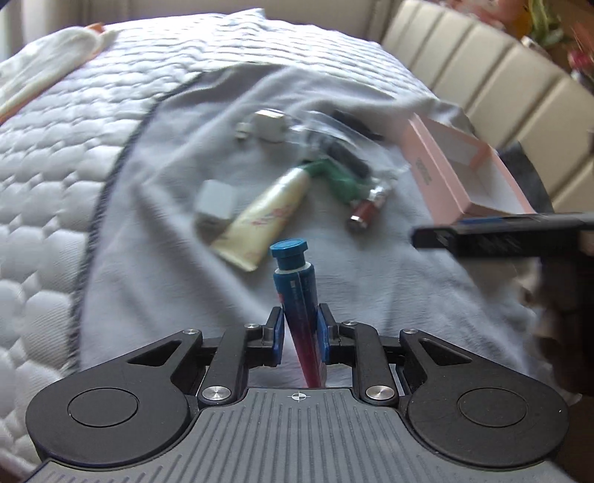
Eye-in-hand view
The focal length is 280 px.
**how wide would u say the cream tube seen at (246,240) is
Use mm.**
That'd be about 40 mm.

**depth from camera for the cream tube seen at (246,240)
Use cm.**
About 24.7 cm from the camera.

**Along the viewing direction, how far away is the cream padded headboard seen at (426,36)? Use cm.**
The depth is 74.1 cm.

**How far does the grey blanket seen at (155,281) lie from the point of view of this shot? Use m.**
Roughly 0.210 m.

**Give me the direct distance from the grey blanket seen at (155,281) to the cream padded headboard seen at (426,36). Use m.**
Roughly 1.147 m in a straight line.

